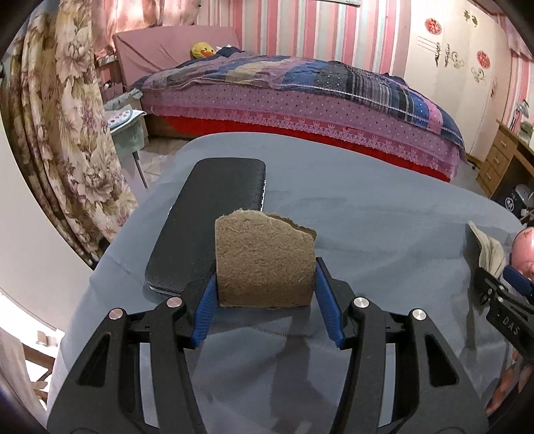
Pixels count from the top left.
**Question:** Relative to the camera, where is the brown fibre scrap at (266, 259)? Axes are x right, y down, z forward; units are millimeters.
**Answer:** 0, 24, 104

